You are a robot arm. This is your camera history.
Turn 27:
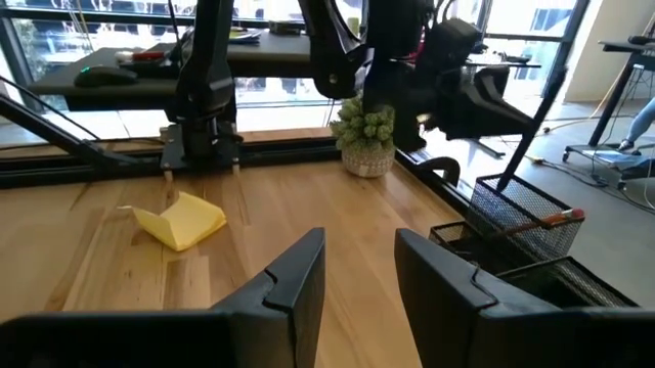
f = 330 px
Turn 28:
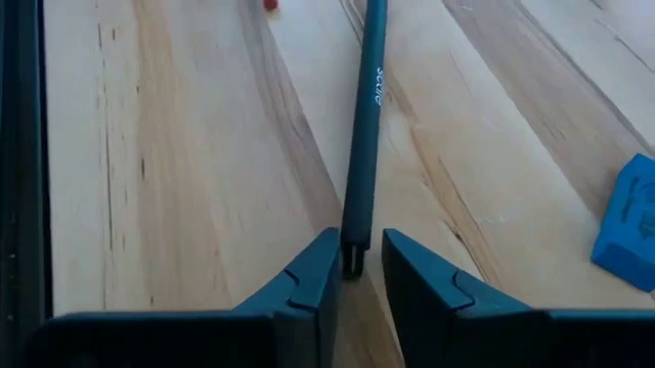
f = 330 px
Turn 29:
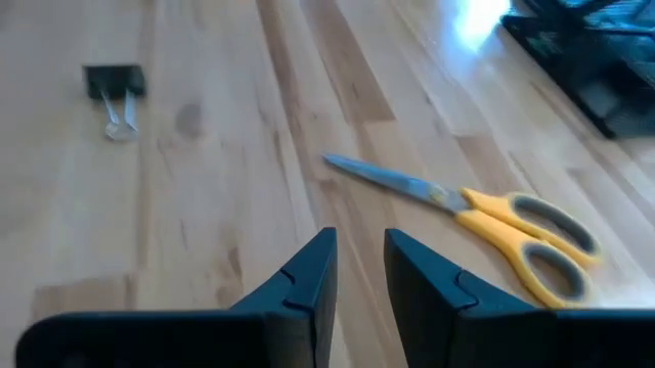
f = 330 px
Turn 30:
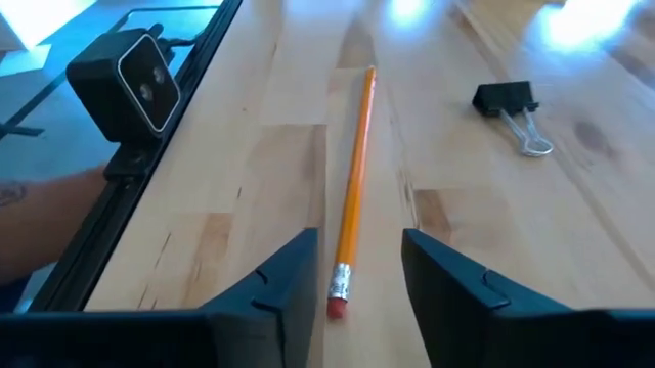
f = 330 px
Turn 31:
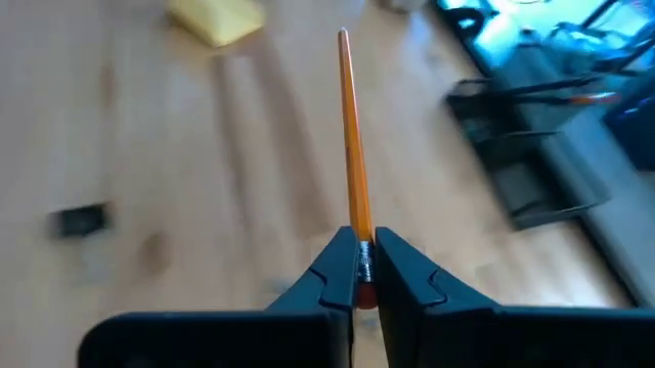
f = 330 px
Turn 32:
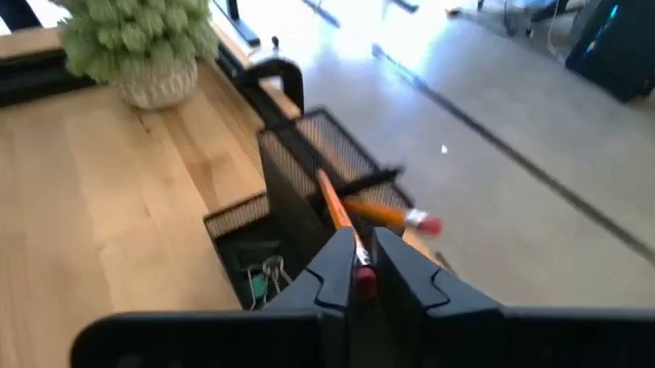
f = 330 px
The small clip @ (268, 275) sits 25.2 centimeters from the camera.
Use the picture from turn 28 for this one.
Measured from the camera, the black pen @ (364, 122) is 12.1 centimeters away.
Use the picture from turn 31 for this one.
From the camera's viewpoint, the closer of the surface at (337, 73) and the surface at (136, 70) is the surface at (136, 70).
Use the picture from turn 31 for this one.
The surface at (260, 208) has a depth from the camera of 29.7 centimeters.
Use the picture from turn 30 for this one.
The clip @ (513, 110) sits 20.3 centimeters from the camera.
